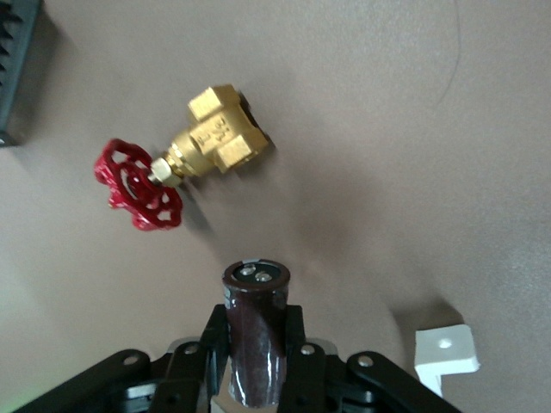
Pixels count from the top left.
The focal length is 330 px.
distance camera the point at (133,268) Approx. 22.3 cm.
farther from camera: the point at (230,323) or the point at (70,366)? The point at (70,366).
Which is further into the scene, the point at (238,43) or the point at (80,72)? The point at (80,72).
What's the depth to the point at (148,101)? Approx. 18.2 cm.
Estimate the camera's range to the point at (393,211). Approx. 15.8 cm.
